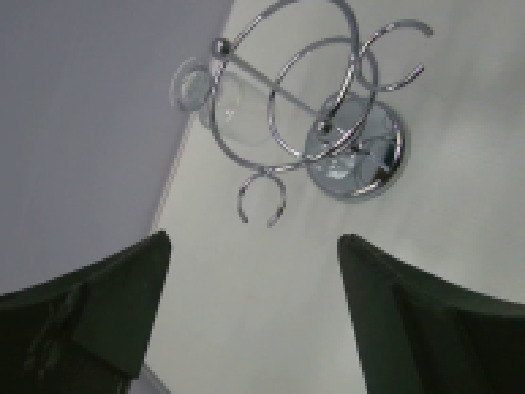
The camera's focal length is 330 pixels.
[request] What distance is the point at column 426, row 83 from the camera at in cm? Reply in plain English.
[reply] The estimated depth of the point at column 426, row 83 from the camera is 42.1 centimetres.
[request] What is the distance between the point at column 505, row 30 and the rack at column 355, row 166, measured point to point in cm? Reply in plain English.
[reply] Taking depth into account, the point at column 505, row 30 and the rack at column 355, row 166 are 22.9 centimetres apart.
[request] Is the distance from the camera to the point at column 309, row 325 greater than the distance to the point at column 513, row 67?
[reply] Yes.
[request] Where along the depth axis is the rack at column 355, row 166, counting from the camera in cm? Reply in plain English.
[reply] From where the picture was taken, the rack at column 355, row 166 is about 44.2 centimetres away.
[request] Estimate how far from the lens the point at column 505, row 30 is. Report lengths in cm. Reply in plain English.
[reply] The camera sees the point at column 505, row 30 at a depth of 37.7 centimetres.
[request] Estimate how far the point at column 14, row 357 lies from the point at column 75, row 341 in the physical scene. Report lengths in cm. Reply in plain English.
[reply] The estimated distance from the point at column 14, row 357 to the point at column 75, row 341 is 1.8 centimetres.
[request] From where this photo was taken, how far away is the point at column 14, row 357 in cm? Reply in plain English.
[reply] The point at column 14, row 357 lies at roughly 6.2 centimetres from the camera.
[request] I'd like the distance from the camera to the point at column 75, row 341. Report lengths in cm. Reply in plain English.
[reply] The point at column 75, row 341 appears at a camera distance of 7.9 centimetres.
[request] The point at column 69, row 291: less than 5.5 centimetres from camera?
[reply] No.
